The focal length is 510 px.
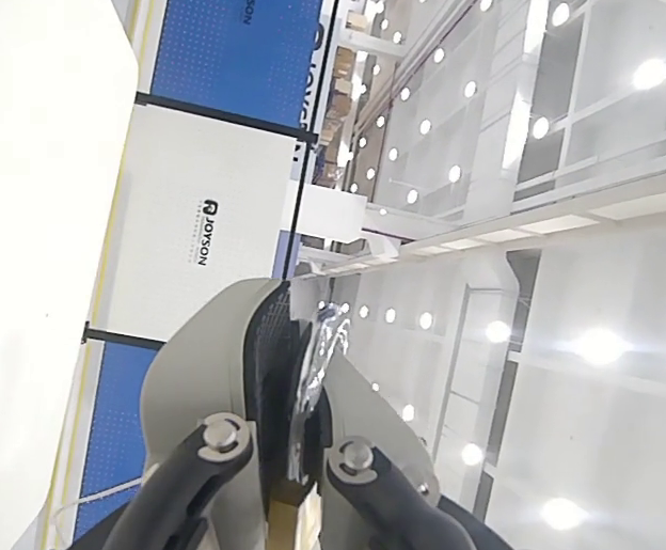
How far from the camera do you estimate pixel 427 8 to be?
32.813ft

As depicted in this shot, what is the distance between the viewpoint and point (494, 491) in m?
8.728

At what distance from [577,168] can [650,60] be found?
1.600 meters

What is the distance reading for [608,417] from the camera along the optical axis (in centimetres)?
724.2

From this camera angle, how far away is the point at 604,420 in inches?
286.88

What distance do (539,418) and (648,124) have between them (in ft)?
14.941

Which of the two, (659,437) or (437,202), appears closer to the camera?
(659,437)

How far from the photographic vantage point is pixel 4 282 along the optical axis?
0.378 metres

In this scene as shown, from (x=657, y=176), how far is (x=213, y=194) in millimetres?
5485

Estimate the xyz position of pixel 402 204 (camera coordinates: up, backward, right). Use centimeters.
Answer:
(137.5, -1038.8, 137.3)

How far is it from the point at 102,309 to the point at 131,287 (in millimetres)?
225

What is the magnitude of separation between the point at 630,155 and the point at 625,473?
4338mm

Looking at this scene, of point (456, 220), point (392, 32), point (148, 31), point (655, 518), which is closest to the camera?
point (148, 31)

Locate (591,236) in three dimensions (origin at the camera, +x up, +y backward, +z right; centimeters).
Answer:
(57.6, -804.1, 394.0)

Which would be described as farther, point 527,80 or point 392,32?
point 392,32

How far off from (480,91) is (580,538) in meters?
7.436

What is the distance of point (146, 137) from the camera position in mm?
3035

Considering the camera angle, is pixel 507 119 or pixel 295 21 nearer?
pixel 295 21

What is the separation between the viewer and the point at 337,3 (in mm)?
3186

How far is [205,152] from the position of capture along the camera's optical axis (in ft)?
10.146

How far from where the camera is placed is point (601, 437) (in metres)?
7.292

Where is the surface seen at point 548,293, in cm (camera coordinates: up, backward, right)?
(-30.6, -860.6, 354.3)

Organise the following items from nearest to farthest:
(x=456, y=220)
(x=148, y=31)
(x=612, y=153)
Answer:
(x=148, y=31), (x=612, y=153), (x=456, y=220)
